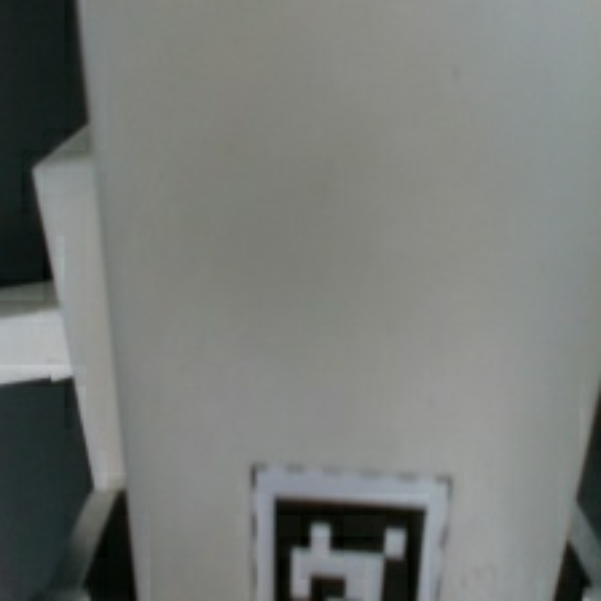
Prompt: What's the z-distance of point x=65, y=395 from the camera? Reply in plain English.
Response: Point x=65, y=395 lies at roughly 249 millimetres from the camera.

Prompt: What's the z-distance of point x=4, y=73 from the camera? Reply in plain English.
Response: Point x=4, y=73 lies at roughly 216 millimetres from the camera.

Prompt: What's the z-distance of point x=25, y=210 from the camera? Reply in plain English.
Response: Point x=25, y=210 lies at roughly 230 millimetres from the camera.

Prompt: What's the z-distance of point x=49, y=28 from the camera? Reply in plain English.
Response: Point x=49, y=28 lies at roughly 212 millimetres from the camera.

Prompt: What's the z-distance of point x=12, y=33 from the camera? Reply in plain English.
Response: Point x=12, y=33 lies at roughly 212 millimetres from the camera.

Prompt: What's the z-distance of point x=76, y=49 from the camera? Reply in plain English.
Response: Point x=76, y=49 lies at roughly 214 millimetres from the camera.

